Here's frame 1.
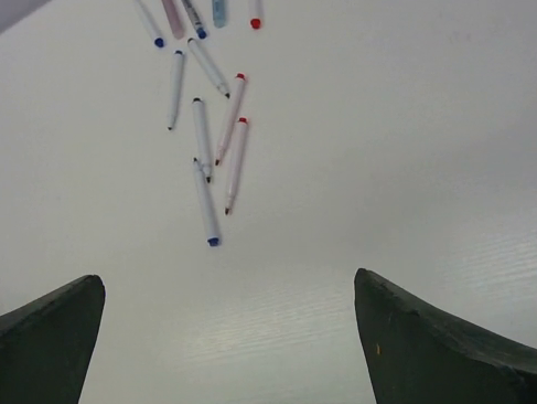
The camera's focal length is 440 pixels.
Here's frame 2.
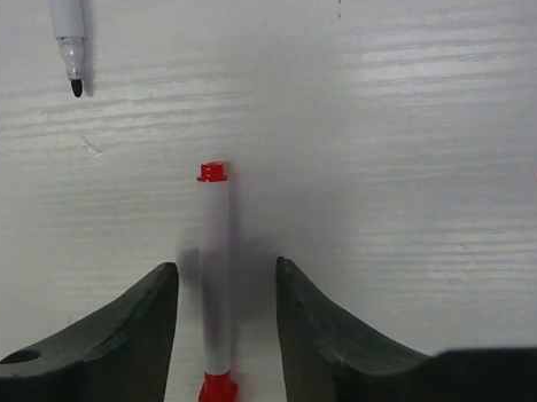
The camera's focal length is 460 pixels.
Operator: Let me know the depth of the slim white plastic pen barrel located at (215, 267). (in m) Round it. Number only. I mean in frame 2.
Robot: 0.15
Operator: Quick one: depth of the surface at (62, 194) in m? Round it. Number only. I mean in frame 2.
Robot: 0.15
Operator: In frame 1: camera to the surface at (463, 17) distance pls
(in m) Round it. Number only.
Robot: 0.34
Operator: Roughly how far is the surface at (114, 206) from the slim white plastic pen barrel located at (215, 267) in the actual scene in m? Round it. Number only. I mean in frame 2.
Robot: 0.04
